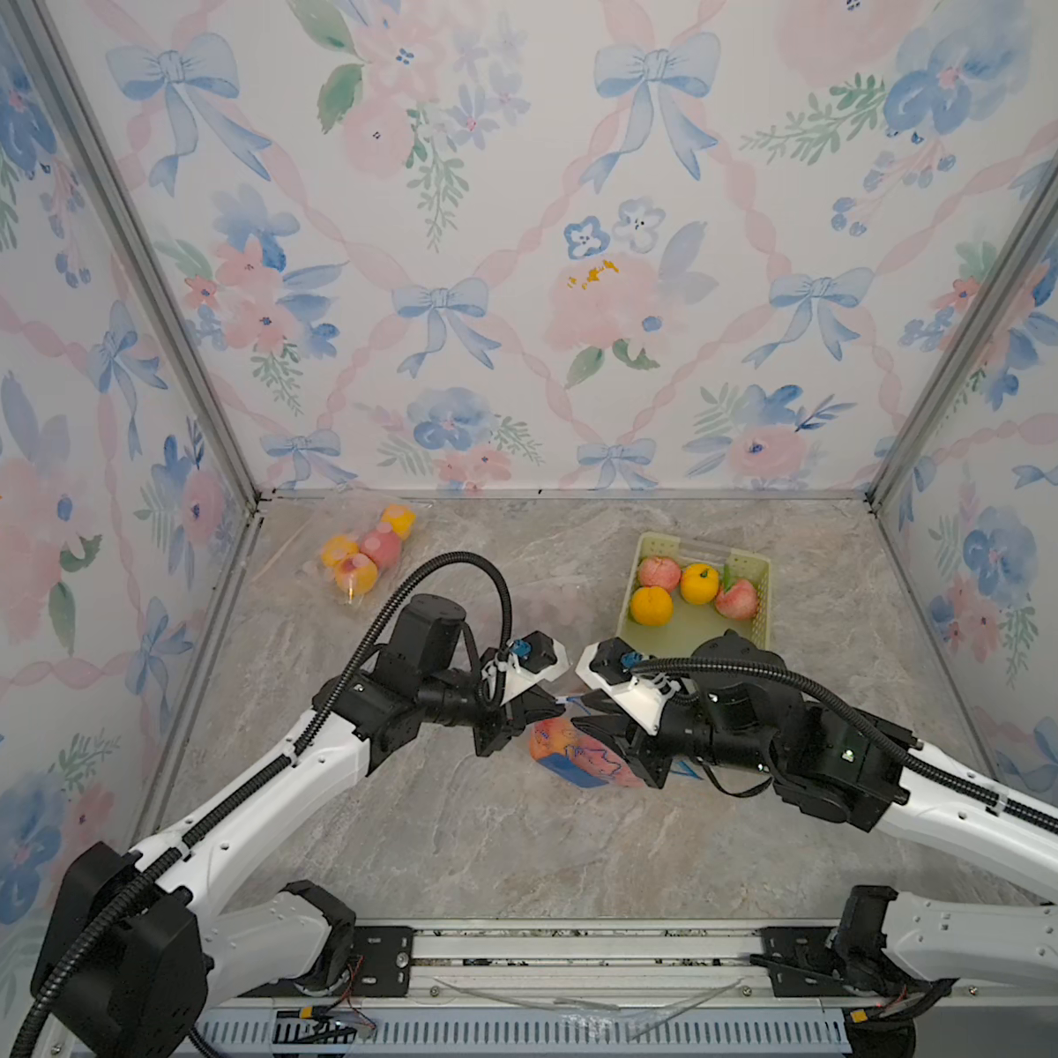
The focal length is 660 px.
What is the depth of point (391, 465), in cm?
121.3
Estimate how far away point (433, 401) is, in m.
1.11
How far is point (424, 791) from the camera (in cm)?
88.3
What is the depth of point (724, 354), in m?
1.05
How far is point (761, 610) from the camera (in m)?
1.01
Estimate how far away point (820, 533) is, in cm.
117.2
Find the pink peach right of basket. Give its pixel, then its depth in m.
(739, 602), 1.007 m
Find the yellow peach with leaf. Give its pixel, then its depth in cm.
(699, 584), 104.0 cm
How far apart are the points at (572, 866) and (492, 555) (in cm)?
52.0
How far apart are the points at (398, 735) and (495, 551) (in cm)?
59.2
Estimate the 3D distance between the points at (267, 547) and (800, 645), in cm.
90.2
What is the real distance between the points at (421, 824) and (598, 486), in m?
0.69
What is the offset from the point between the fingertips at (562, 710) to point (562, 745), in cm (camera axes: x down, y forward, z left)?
5.2, 4.5, -0.2
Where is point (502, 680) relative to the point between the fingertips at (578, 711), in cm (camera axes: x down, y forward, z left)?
-4.0, -4.0, 7.7
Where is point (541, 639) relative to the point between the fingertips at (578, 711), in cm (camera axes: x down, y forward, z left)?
-7.9, -3.7, 3.9
